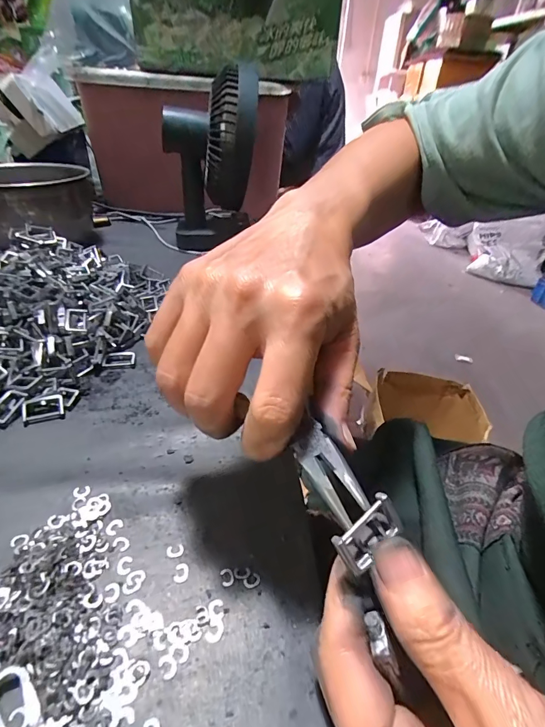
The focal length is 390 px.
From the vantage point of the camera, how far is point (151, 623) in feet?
0.561

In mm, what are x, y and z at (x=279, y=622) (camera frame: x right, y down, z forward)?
(3, 116, 175)

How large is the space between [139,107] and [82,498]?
2.095 feet

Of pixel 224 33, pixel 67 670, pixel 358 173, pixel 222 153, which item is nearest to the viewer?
pixel 67 670

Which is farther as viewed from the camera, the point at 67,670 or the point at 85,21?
the point at 85,21

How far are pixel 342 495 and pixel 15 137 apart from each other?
0.734 meters

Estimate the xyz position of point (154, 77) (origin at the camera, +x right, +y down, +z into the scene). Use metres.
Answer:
(-0.168, -0.406, 0.555)

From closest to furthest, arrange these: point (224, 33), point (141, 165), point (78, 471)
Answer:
point (78, 471)
point (224, 33)
point (141, 165)

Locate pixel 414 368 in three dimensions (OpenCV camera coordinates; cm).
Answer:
(82.5, 3.1, 226.9)

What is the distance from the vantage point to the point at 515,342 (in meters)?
2.230

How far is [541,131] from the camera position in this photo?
23.5 centimetres

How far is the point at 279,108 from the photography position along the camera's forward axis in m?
0.598

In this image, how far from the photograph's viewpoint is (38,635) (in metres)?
0.159

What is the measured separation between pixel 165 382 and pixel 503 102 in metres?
0.276

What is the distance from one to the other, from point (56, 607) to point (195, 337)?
5.18 inches

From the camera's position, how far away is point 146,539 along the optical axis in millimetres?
204

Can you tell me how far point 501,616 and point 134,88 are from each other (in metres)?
0.735

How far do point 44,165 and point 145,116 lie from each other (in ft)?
0.644

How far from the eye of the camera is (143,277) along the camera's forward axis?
1.443ft

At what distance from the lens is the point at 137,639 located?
166 mm

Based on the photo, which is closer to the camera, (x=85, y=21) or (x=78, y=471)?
(x=78, y=471)

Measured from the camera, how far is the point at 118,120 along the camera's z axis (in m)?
0.643

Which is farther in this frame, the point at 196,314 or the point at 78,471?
the point at 78,471
